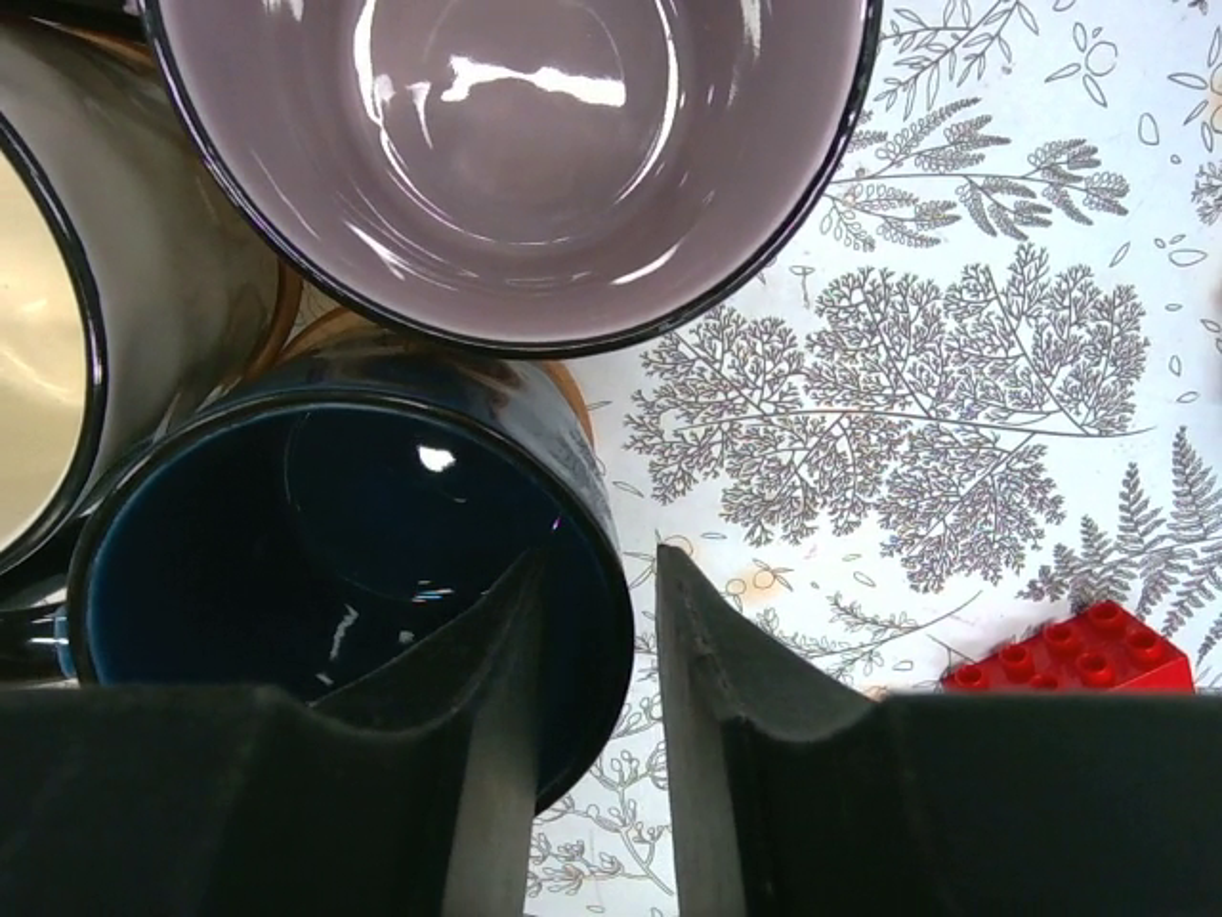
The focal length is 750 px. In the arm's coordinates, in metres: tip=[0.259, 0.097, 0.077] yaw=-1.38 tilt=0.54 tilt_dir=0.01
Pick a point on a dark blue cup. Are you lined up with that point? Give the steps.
Dark blue cup: pixel (337, 507)
Going straight down, the gripper lands at: (604, 563)
Offset right in the image ≈ -0.063 m
Offset up in the image ≈ -0.004 m
Image right, in the arm's axes = (cos(yaw), sin(yaw)) = (cos(-1.38), sin(-1.38)) = (0.190, -0.982)
Image up, in the arm's axes = (-sin(yaw), cos(yaw)) = (0.982, 0.190)
Move = offset right × image right + offset up × image up = -0.063 × (0.190, -0.982) + (-0.004) × (0.982, 0.190) = (-0.016, 0.061) m
Goal = tip + move = (0.259, 0.097) + (-0.016, 0.061) = (0.243, 0.158) m
Distance to move = √((-0.016)² + 0.061²) = 0.063 m
Lined up (within 0.02 m)? 0.063 ≥ 0.02, so no
